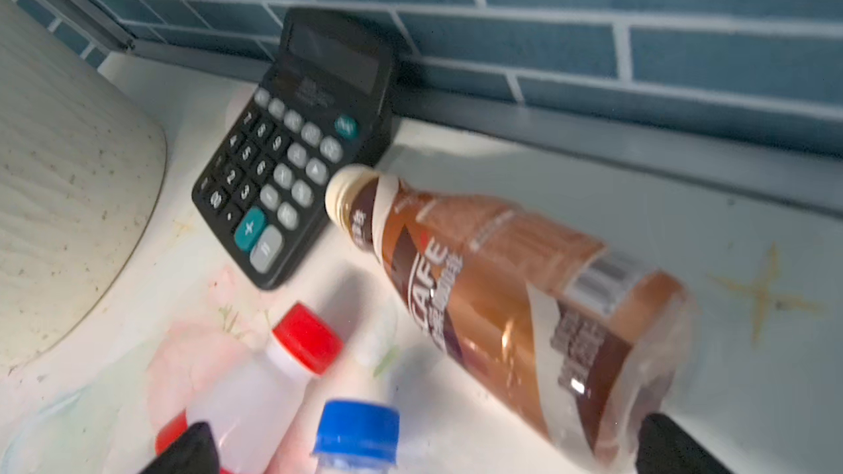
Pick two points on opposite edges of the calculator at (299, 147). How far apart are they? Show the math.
True size ~ 14.8 cm
Edges: (237, 263), (366, 25)
Size in pixels = sqrt((366 - 237)**2 + (263 - 25)**2) = 271 px
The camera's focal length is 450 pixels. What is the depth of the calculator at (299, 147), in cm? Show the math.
Distance from the camera = focal length * true size / size in pixels = 450 * 14.8 / 271 = 24.6 cm
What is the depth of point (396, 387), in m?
0.198
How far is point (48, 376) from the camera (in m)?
0.308
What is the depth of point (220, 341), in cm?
25.5
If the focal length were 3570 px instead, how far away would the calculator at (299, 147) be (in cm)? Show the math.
Distance from the camera = focal length * true size / size in pixels = 3570 * 14.8 / 271 = 195.0 cm
